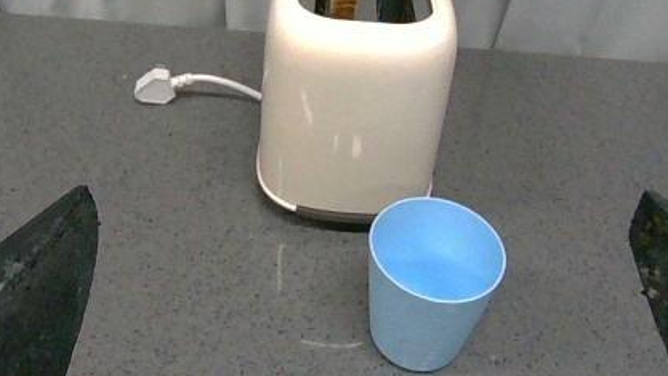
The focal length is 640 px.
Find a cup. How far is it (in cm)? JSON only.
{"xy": [438, 261], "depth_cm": 40.7}
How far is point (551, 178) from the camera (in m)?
0.551
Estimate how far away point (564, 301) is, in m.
0.444
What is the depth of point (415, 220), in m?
0.402
